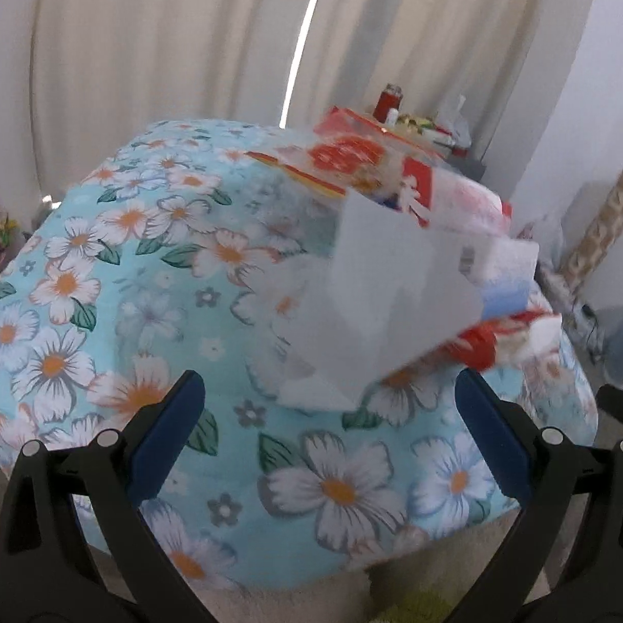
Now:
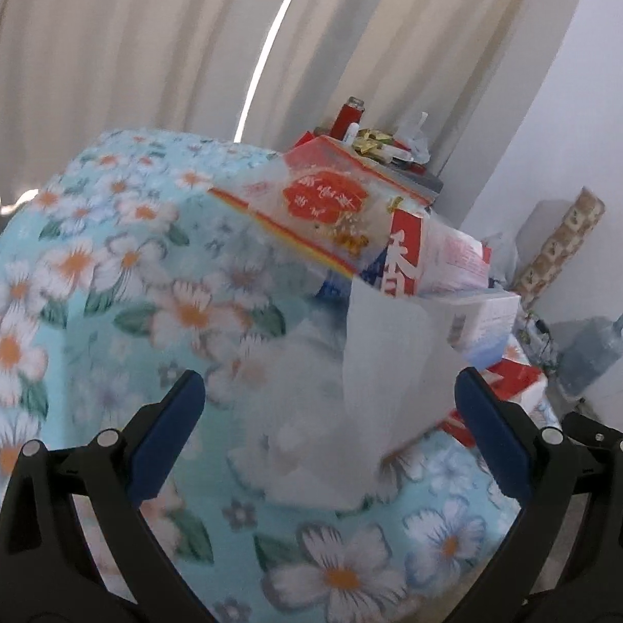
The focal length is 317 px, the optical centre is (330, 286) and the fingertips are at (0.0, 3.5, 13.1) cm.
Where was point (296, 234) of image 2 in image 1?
[317, 179]
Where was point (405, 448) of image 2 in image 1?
[416, 373]
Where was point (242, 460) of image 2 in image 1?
[260, 367]
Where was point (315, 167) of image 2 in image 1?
[340, 133]
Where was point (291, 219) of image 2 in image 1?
[315, 170]
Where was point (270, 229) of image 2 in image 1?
[296, 177]
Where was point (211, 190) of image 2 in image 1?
[248, 153]
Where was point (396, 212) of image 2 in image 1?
[407, 160]
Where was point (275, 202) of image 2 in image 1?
[302, 159]
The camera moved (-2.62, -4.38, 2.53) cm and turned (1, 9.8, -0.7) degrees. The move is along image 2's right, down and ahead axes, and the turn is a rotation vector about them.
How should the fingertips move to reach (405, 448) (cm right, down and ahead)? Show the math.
In image 1: (416, 373)
Lens distortion: too large to triangulate
Depth ~ 19.5 cm
Right of the camera ~ 5.2 cm
Down from the camera ~ 11.2 cm
Offset = (right, down, depth) - fingertips = (5.2, 11.2, 19.5) - (0.0, 3.5, 13.1) = (5.2, 7.7, 6.4) cm
Between the fingers? no
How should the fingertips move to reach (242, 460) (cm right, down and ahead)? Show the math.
In image 1: (260, 367)
Lens distortion: too large to triangulate
Depth ~ 15.0 cm
Right of the camera ~ -4.8 cm
Down from the camera ~ 9.6 cm
Offset = (right, down, depth) - fingertips = (-4.8, 9.6, 15.0) - (0.0, 3.5, 13.1) = (-4.8, 6.1, 1.9) cm
Between the fingers? no
